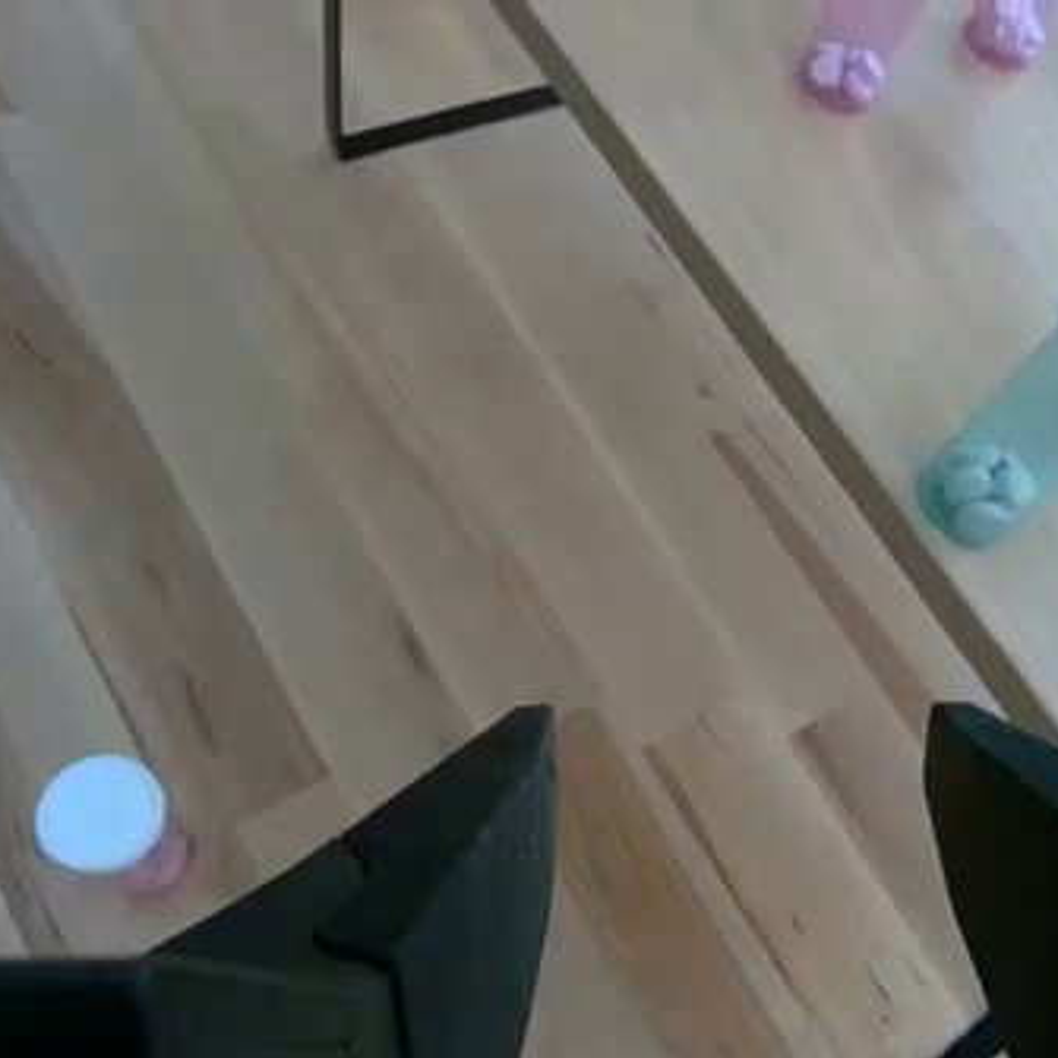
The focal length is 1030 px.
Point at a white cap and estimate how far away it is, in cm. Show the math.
Location: (105, 794)
Edge pixels: (36, 814), (165, 814)
Apparent span = 165 − 36 = 129 px
Actual span ≈ 2.7 cm
Distance from the camera = focal length × actual span / apparent span = 1030 × 2.7 / 129 = 21.6 cm
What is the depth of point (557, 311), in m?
0.40
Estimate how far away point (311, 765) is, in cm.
30.7
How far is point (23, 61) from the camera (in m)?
0.38
